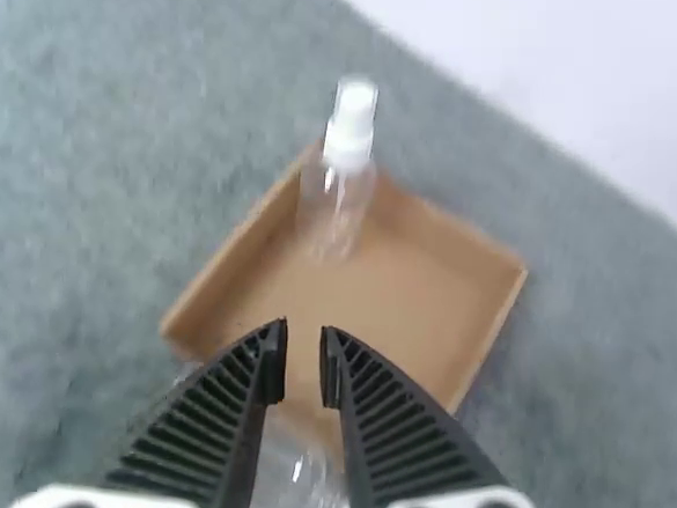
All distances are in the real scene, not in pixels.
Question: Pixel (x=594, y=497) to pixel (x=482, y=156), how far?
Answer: roughly 24 cm

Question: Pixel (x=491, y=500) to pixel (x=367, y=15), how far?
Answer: roughly 43 cm

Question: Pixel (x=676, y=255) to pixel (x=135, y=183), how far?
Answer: roughly 39 cm

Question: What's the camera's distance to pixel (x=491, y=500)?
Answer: roughly 8 cm

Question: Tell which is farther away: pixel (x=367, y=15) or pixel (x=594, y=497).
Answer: pixel (x=367, y=15)

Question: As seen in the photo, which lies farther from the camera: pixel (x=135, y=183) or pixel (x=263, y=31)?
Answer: pixel (x=263, y=31)

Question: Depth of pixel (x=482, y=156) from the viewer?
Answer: roughly 40 cm

